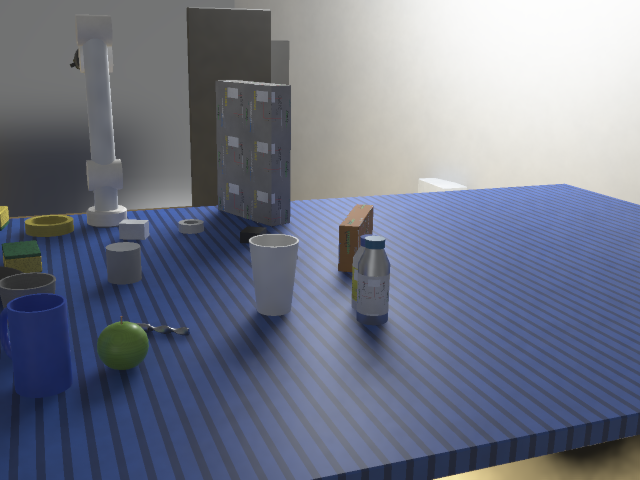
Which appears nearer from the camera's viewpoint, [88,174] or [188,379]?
[188,379]

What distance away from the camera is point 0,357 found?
970 millimetres

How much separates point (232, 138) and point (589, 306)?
2.937 ft

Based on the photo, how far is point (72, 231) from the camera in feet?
5.21

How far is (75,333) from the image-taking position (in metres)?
1.05

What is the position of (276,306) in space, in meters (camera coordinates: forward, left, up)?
(1.127, 0.067, -0.102)

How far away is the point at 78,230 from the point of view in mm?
1599

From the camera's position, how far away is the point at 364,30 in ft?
16.12

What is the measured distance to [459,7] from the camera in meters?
4.21

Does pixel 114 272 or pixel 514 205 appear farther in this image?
pixel 514 205

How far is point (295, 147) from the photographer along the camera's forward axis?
227.89 inches

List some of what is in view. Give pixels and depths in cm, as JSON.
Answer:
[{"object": "cylinder", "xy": [123, 263], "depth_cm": 125.1}]

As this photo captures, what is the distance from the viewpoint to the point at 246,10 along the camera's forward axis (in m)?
3.01

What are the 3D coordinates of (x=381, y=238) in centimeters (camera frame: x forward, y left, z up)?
(109.1, -9.1, 0.2)

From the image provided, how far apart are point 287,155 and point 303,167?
4106 millimetres

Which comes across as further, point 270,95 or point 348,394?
point 270,95

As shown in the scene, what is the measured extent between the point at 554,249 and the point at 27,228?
1.10 meters

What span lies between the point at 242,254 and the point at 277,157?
11.26 inches
